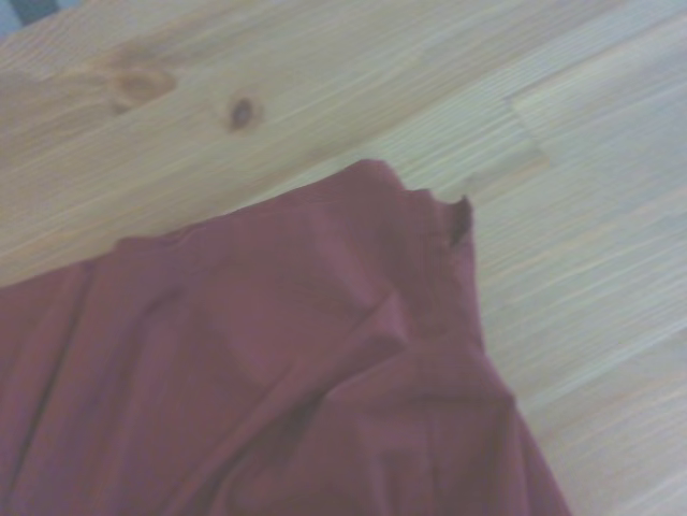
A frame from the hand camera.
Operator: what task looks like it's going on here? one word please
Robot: folding
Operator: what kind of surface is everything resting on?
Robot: it's a light wooden surface with visible grain and a dark knot.
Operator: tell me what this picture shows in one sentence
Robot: a wrinkled dark red piece of fabric, maybe a garment, lies on a pale wooden surface.
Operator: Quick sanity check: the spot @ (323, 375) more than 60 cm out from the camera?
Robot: nope
